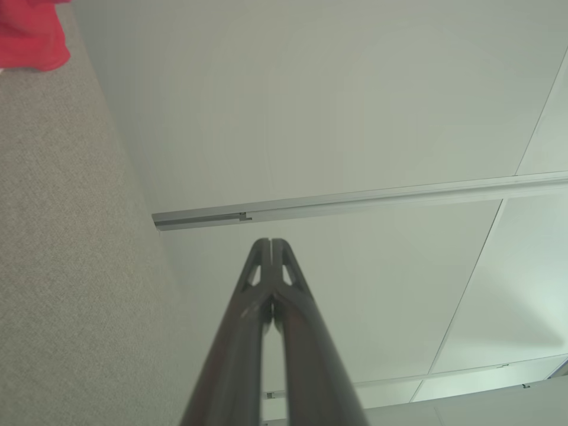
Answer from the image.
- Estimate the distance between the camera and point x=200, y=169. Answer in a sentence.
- It's 69.7 cm away.
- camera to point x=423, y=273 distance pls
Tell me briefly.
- Approximately 98.5 cm.
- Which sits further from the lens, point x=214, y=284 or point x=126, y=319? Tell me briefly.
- Farther: point x=214, y=284
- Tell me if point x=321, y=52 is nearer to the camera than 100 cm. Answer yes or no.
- Yes.
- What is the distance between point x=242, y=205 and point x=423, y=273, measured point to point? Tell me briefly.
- Looks like 66.3 cm.
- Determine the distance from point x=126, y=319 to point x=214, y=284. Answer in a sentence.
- I get 63.2 cm.
